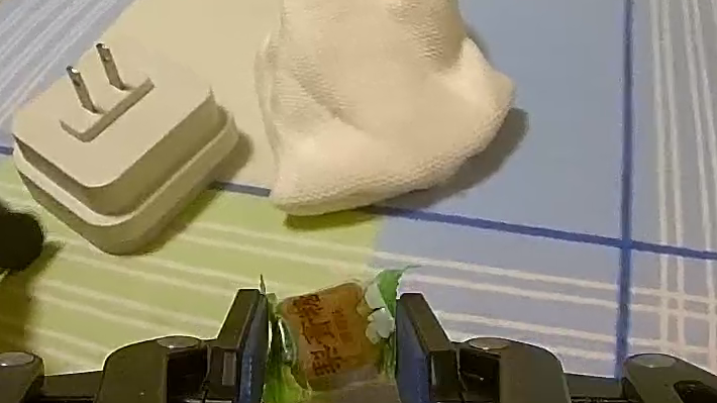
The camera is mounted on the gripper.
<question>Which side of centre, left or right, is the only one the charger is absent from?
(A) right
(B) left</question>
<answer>(A)</answer>
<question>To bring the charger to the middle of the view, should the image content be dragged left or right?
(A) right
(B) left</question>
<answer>(A)</answer>
